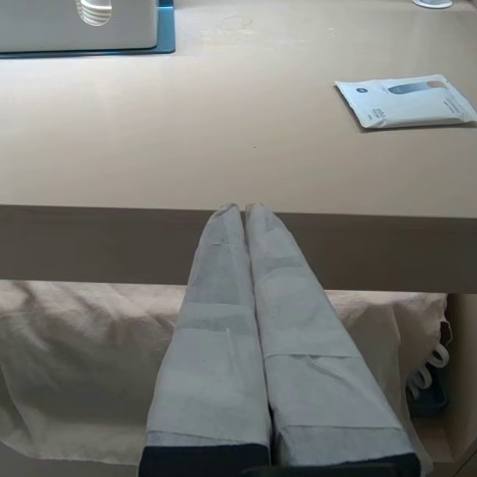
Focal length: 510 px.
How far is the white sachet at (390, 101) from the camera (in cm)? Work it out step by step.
Physical span ≈ 12.2 cm
Opposite edges: (349, 104), (465, 98)
Span in the image = √((465 - 349)² + (104 - 98)²) = 116 px
Distance = focal length × physical span / span in the image = 510 × 12.2 / 116 = 53.6 cm
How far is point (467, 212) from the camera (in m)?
0.411
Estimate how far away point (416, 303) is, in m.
0.707
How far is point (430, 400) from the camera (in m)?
0.794
